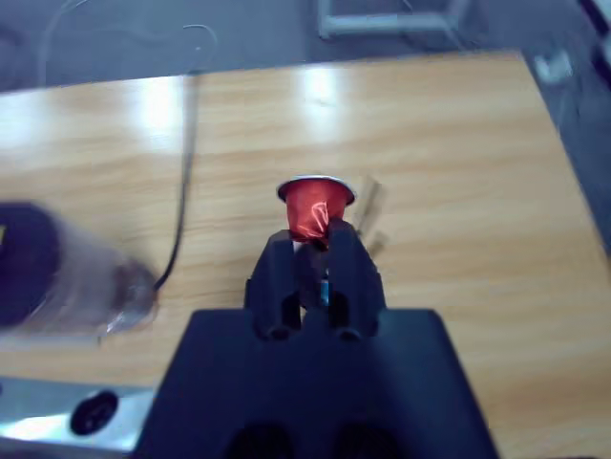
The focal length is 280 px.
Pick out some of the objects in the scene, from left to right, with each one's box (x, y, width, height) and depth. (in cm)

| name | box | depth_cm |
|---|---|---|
| clear plastic container | [0, 204, 158, 133] | 23.4 |
| black cable | [155, 73, 45, 218] | 45.5 |
| gray metal frame | [318, 0, 154, 40] | 152.9 |

